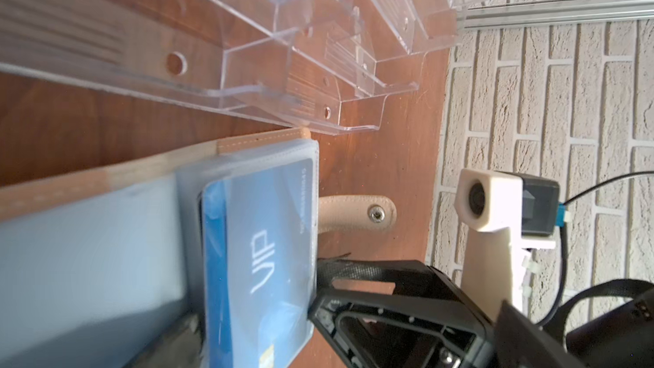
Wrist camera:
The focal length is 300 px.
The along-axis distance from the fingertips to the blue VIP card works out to 0.017 meters.
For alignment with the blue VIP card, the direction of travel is left.
